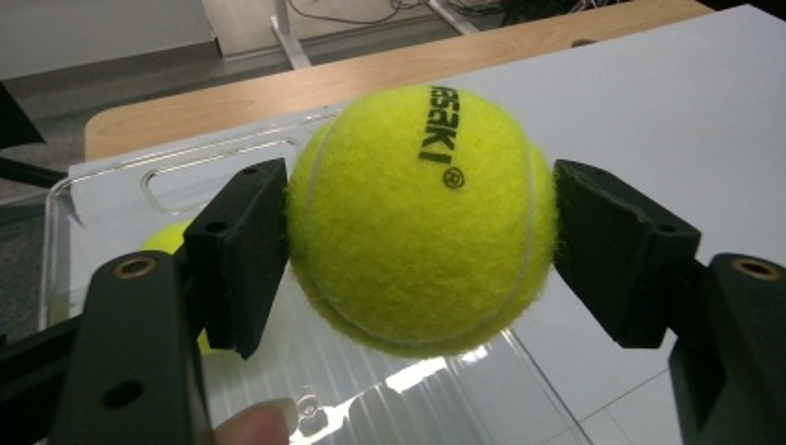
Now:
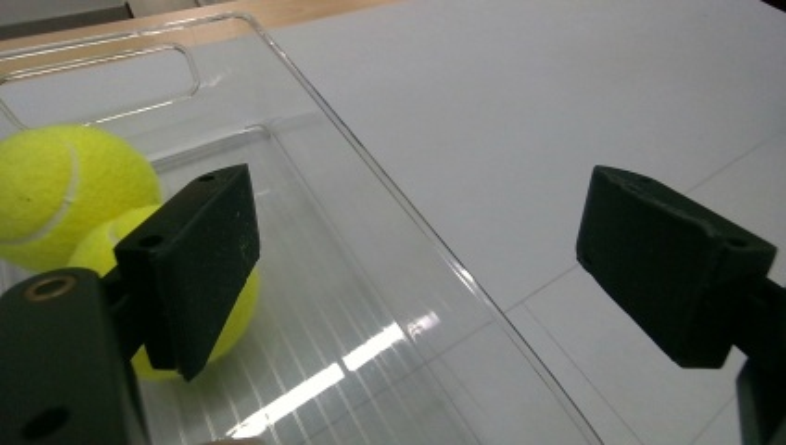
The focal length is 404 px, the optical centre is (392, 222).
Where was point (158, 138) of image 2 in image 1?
hidden
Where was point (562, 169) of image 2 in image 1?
hidden
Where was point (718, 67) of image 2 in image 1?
out of view
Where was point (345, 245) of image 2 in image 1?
hidden
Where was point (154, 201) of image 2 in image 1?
hidden
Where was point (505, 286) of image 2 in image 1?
[586, 388]
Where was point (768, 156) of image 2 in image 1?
out of view
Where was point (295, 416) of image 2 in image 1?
out of view
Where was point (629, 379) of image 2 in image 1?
out of view
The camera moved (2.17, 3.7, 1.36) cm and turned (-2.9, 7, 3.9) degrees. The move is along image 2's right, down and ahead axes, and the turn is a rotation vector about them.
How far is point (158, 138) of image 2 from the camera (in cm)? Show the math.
Same point in image 1: hidden, so can't triangulate
Depth ≈ 25.5 cm
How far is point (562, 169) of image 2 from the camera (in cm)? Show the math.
Same point in image 1: hidden, so can't triangulate
Depth ≈ 27.6 cm
